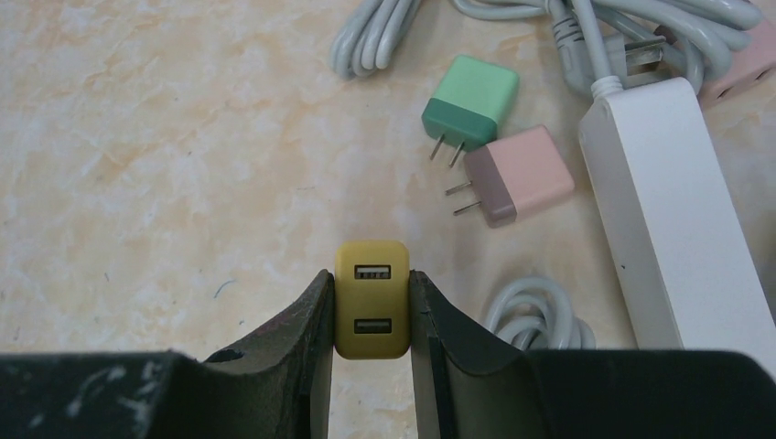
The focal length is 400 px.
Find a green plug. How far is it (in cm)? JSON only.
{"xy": [469, 102], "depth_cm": 21.7}
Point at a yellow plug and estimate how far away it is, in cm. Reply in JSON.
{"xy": [372, 261], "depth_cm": 13.4}
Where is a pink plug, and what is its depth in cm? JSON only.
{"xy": [518, 176], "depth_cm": 20.2}
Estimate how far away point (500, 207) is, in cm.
20.3
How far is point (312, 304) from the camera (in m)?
0.10
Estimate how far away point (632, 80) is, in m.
0.19
